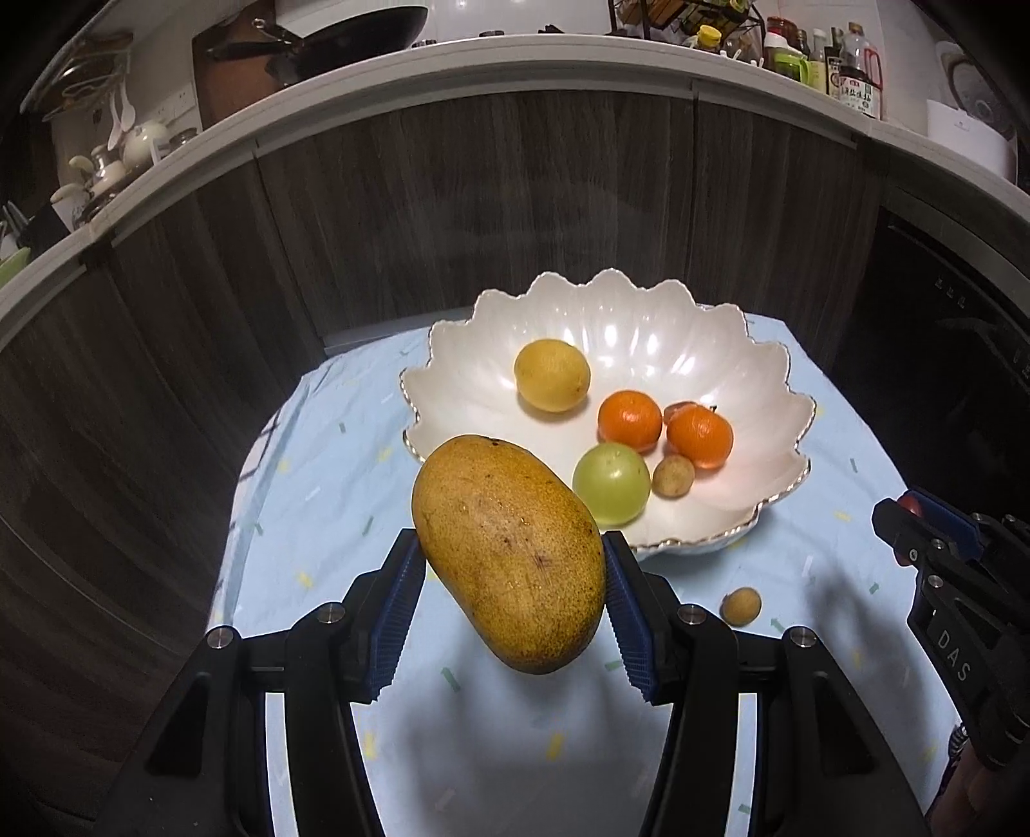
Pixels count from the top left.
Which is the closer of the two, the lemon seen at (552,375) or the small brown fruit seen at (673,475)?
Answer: small brown fruit
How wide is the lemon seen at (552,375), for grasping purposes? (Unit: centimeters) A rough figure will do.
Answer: 6
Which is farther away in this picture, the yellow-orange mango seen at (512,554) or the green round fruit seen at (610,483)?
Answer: green round fruit
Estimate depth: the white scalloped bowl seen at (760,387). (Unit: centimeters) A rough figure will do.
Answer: 26
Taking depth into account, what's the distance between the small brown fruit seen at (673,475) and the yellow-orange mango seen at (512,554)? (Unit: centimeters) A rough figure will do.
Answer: 17
